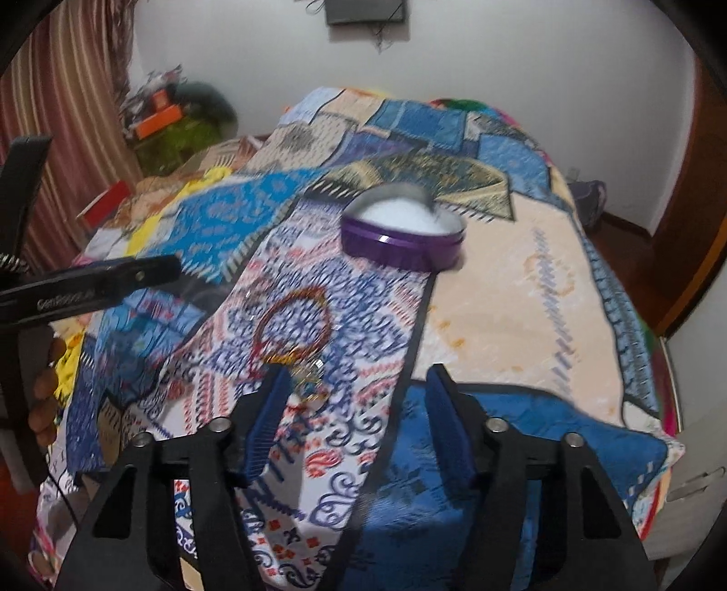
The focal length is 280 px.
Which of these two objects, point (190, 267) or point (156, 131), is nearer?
point (190, 267)

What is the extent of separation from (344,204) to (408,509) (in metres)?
0.29

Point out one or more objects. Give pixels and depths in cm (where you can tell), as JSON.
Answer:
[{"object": "red-and-gold beaded bracelet", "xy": [293, 325]}, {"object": "purple heart-shaped jewelry box", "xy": [402, 238], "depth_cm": 19.8}]

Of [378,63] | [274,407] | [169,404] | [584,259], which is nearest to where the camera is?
[274,407]

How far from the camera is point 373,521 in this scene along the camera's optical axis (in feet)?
0.28

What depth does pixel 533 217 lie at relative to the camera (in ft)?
0.89

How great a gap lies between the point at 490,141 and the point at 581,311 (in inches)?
24.33

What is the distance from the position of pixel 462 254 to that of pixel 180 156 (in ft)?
4.99

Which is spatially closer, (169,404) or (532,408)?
(532,408)

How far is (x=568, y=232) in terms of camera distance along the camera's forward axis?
0.831 ft

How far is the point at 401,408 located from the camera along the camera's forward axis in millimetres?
131

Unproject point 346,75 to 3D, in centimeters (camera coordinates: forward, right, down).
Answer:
(114.9, -3.5, -121.1)

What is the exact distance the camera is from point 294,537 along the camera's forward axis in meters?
0.08

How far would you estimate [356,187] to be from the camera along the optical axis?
1.043 ft

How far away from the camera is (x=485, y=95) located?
1.05m

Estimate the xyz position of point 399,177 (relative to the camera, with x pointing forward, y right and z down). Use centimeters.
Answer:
(32.1, 5.6, -15.2)

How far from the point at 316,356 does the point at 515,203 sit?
30.0 centimetres

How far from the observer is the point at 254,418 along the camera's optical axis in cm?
7.9
